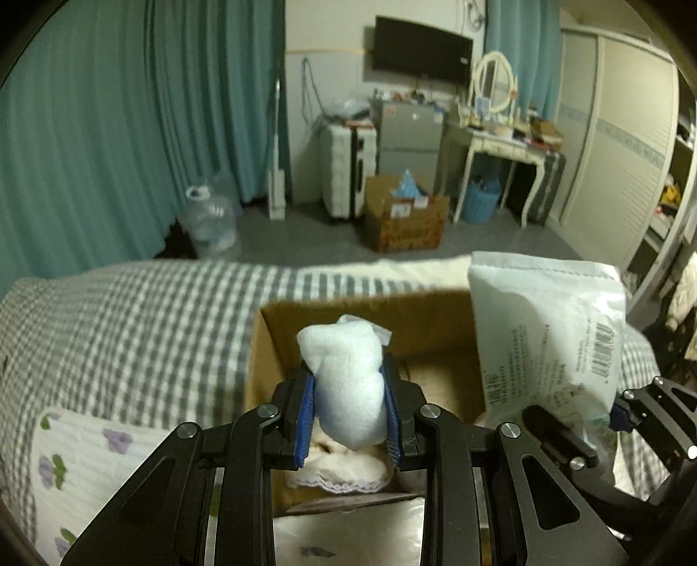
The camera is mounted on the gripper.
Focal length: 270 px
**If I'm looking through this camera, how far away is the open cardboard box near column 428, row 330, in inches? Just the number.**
8.4

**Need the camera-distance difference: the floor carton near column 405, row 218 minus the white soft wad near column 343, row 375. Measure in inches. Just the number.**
49.6

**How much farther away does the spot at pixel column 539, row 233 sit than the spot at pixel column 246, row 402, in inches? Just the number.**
66.8

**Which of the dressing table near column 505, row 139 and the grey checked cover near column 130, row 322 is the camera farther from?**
dressing table

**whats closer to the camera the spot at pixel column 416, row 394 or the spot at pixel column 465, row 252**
spot at pixel column 416, row 394

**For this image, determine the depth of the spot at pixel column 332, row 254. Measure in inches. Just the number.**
59.3

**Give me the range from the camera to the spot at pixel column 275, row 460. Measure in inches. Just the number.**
2.4

